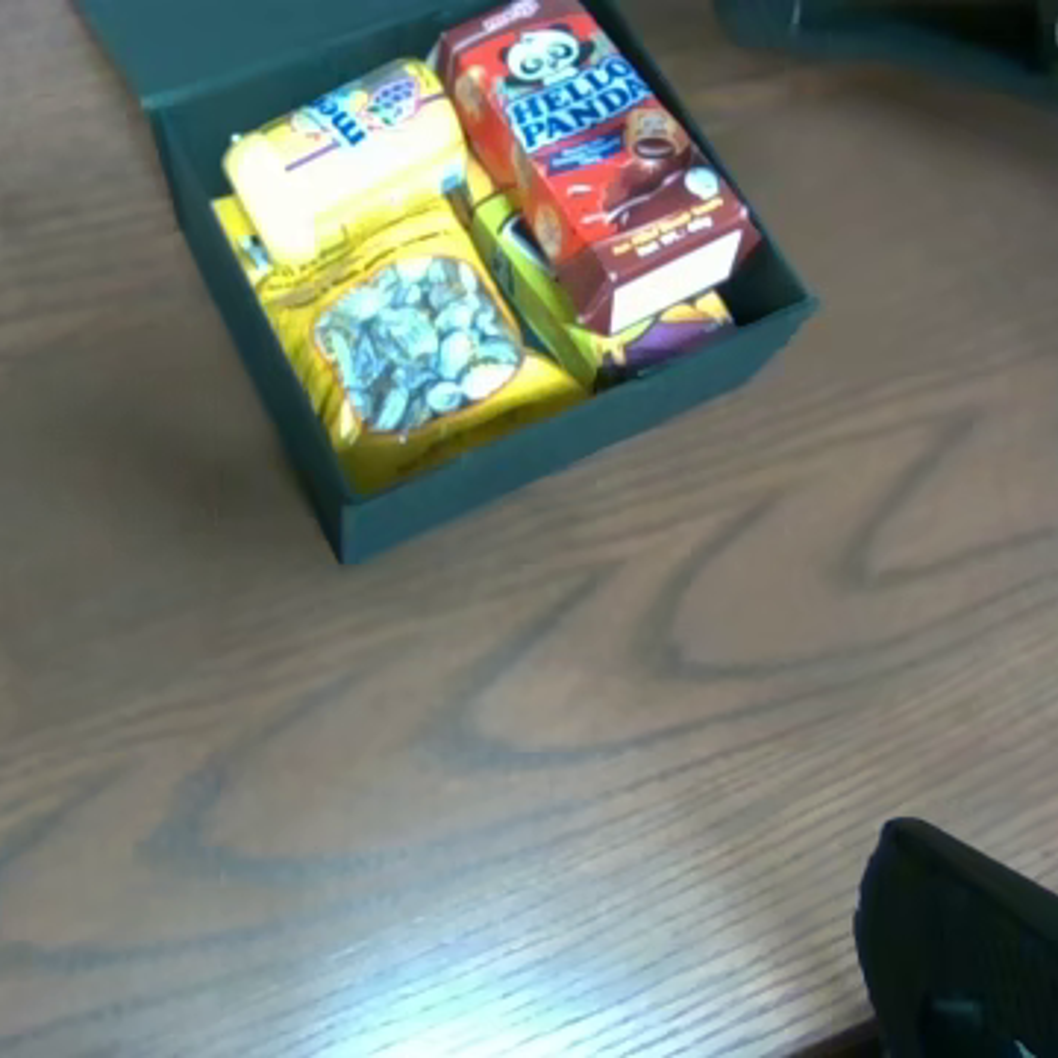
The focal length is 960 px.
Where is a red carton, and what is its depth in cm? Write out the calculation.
Location: (633, 207)
Edge pixels: (518, 198), (663, 108)
Apparent size = sqrt((663 - 518)**2 + (198 - 108)**2) = 171 px
Physical size ~ 6.3 cm
Depth = focal length * physical size / apparent size = 960 * 6.3 / 171 = 35.4 cm
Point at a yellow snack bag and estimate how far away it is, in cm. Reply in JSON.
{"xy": [424, 380], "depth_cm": 39.0}
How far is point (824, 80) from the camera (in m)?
0.489
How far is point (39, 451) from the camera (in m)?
0.407
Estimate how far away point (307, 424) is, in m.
0.342
